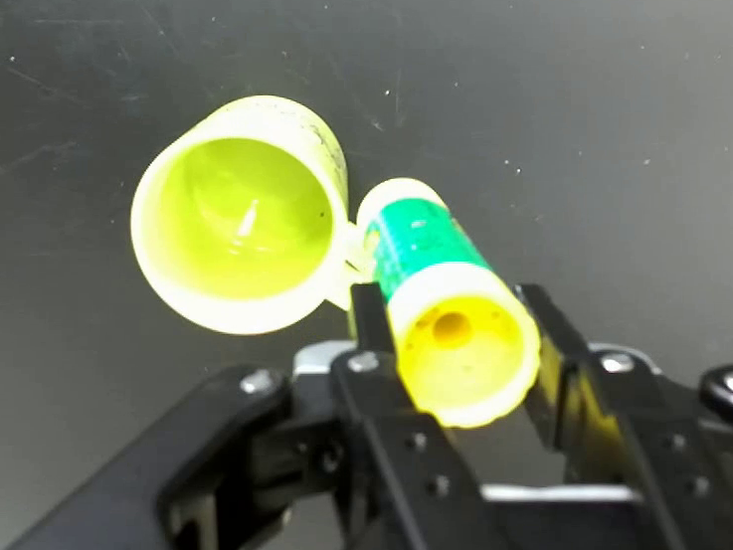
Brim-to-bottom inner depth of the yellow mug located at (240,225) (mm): 91 millimetres
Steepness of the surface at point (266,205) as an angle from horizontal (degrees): 1°
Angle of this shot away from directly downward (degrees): 22°
